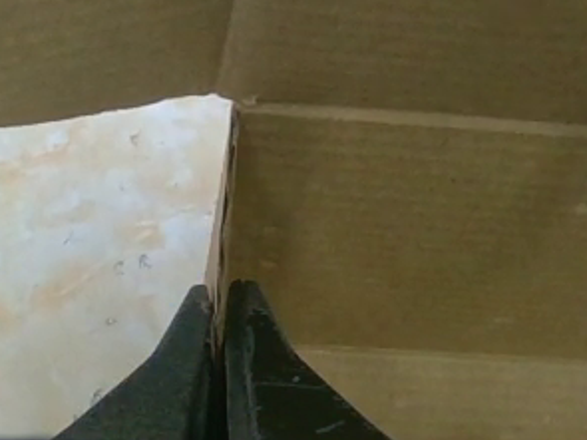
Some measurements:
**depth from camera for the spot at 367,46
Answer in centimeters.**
10.3 centimeters

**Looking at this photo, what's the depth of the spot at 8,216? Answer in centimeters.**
23.5 centimeters

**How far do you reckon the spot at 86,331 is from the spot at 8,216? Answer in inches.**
1.6 inches

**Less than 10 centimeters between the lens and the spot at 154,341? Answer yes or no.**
No

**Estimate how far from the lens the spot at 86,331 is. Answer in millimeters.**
225 millimeters

